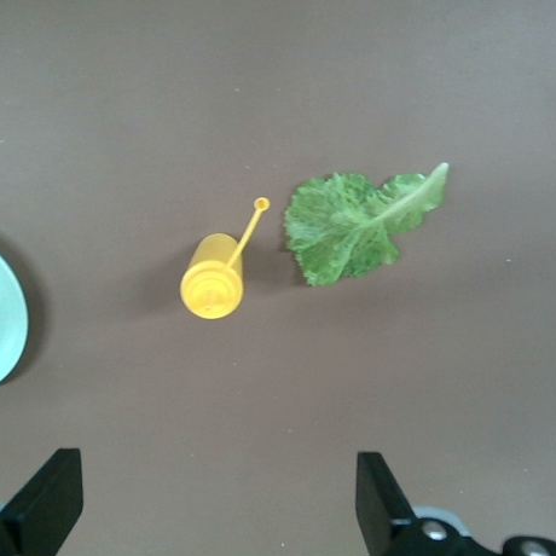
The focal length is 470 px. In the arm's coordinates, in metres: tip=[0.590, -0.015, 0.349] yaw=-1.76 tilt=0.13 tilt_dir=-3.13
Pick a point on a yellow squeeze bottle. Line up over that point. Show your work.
Yellow squeeze bottle: at (212, 281)
Where the gripper would land: (230, 306)
Gap right in the image ≈ -0.014 m
Gap up in the image ≈ 0.020 m
Image right, in the arm's axes = (cos(yaw), sin(yaw)) = (cos(-1.76), sin(-1.76)) = (-0.188, -0.982)
Image up, in the arm's axes = (-sin(yaw), cos(yaw)) = (0.982, -0.188)
Move = gap right × image right + gap up × image up = -0.014 × (-0.188, -0.982) + 0.020 × (0.982, -0.188) = (0.022, 0.010) m
New position = tip + move = (0.590, -0.015) + (0.022, 0.010) = (0.612, -0.005) m
Distance to move = √(0.022² + 0.010²) = 0.024 m
Lined up already (within 0.02 m)? 0.024 ≥ 0.02, so no
